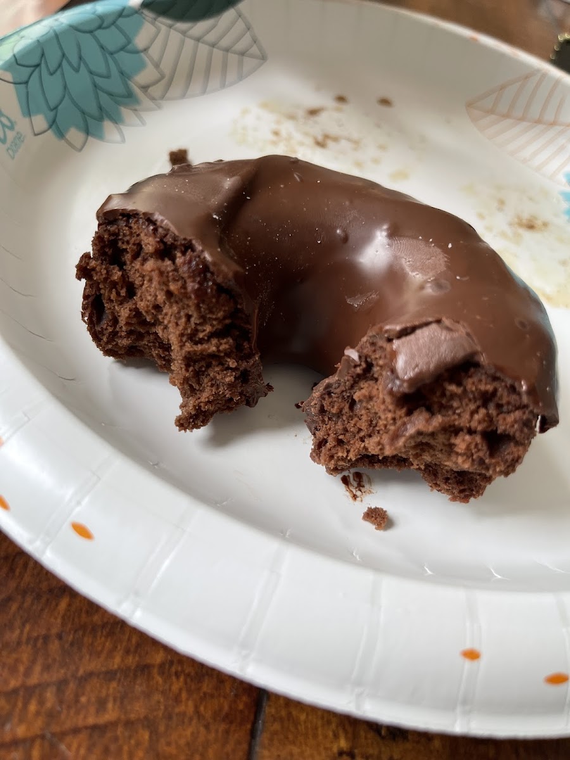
End to end, the chocolate donut spans about 8 centimeters.
